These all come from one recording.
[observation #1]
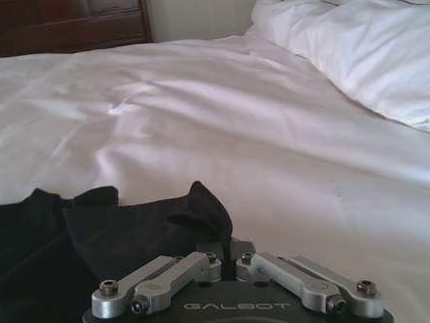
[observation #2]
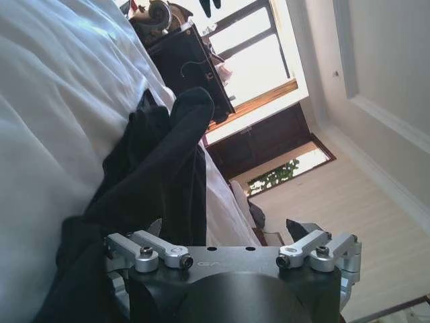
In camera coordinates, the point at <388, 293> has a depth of 291.2 cm.
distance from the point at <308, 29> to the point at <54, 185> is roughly 486.2 cm
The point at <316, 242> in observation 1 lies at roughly 30.2 cm from the camera.
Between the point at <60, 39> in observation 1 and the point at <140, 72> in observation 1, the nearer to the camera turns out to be the point at <140, 72> in observation 1.
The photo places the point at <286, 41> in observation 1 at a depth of 90.9 cm.
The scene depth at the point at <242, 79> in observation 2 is 508.1 cm.
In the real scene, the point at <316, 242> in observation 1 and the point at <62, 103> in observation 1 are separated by 59.1 cm, point to point.
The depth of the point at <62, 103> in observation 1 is 72.8 cm.
